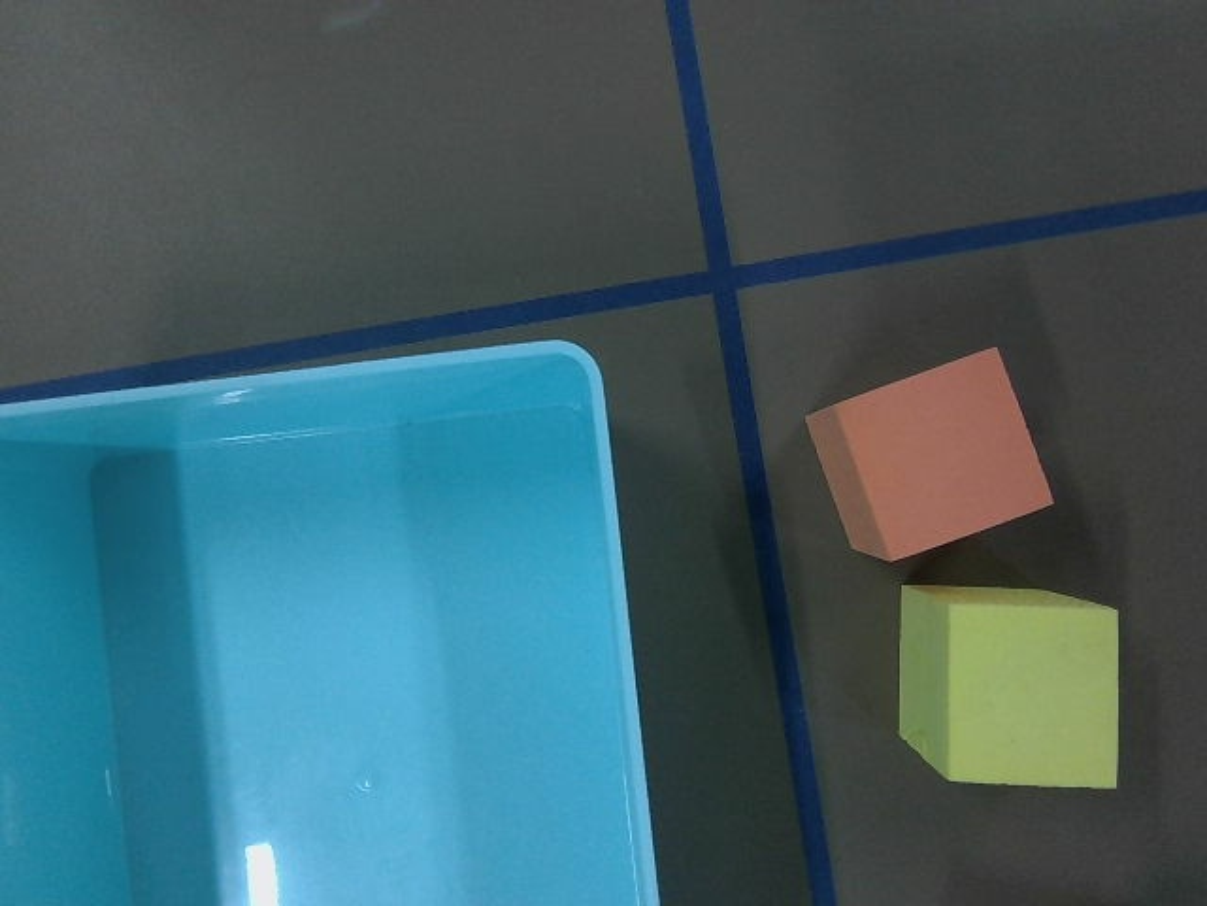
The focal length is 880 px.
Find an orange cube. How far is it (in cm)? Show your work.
Pixel: (928, 457)
Endpoints: (900, 380), (957, 538)
Size in pixels = √((957 - 900)² + (538 - 380)²) = 168 px
Physical size ≈ 6.1 cm
Depth = focal length · physical size / size in pixels = 880 · 6.1 / 168 = 32.0 cm
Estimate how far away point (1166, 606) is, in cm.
36.9
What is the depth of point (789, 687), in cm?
37.6
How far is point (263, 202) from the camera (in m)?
0.387
